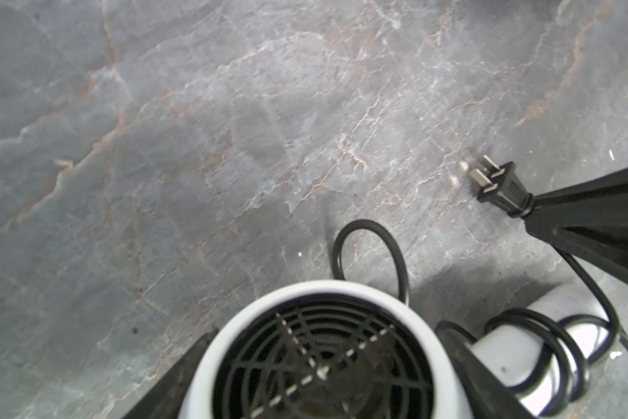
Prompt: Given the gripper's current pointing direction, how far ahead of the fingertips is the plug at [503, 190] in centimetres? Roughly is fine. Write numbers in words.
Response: Nine centimetres.

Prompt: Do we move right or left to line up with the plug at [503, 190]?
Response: Right.

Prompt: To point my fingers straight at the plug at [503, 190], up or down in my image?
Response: Up.

